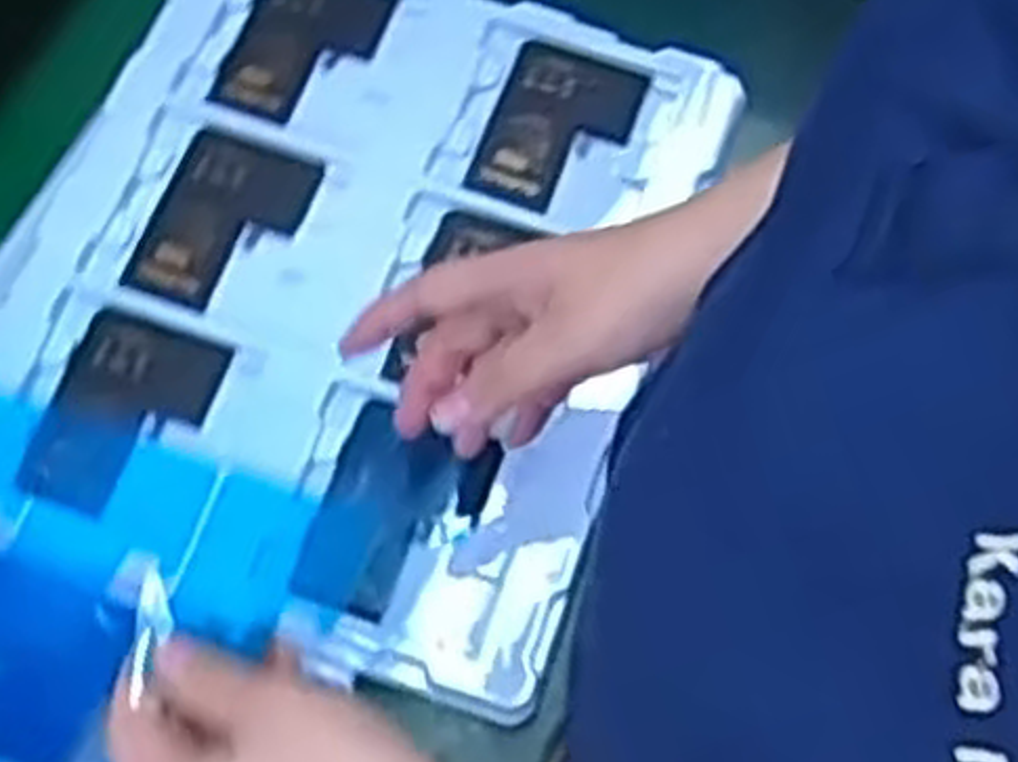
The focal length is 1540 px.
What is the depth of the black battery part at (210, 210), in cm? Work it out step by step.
Edge pixels: (265, 145), (180, 308)
Actual size ≈ 8.5 cm
Size in the image = √((265 − 180)² + (308 − 145)²) = 184 px
Distance from the camera = focal length × actual size ÷ size in the image = 1540 × 8.5 ÷ 184 = 71.1 cm
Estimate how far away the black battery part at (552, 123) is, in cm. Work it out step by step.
Edge pixels: (586, 53), (523, 209)
Actual size ≈ 8.0 cm
Size in the image = √((586 − 523)² + (209 − 53)²) = 168 px
Distance from the camera = focal length × actual size ÷ size in the image = 1540 × 8.0 ÷ 168 = 73.3 cm
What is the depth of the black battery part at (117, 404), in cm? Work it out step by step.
Edge pixels: (162, 325), (81, 512)
Actual size ≈ 8.9 cm
Size in the image = √((162 − 81)² + (512 − 325)²) = 204 px
Distance from the camera = focal length × actual size ÷ size in the image = 1540 × 8.9 ÷ 204 = 67.2 cm
